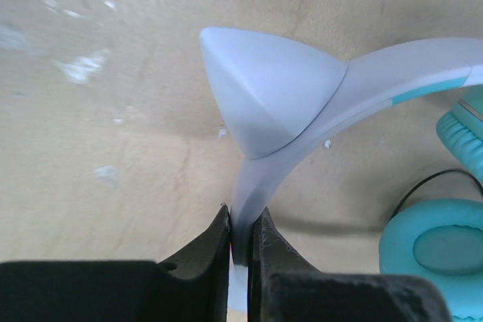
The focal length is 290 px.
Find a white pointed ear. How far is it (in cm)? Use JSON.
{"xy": [274, 78], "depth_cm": 9.5}
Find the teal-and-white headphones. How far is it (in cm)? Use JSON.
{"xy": [294, 94], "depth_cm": 9.5}
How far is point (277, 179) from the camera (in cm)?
10.3
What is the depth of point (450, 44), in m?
0.10
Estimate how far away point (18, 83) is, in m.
0.16
